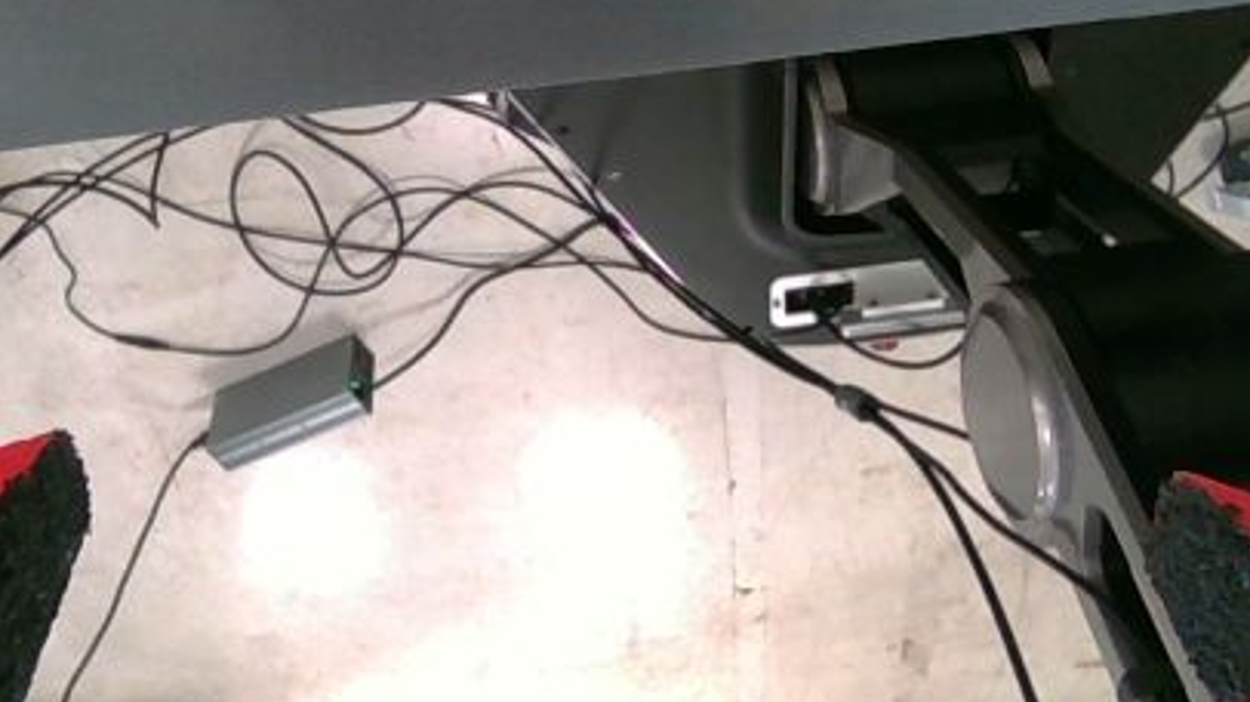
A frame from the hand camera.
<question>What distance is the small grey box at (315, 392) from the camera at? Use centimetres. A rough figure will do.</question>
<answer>140 cm</answer>
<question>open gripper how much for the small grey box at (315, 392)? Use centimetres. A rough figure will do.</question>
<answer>9 cm</answer>
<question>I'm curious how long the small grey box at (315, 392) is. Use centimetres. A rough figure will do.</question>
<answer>21 cm</answer>
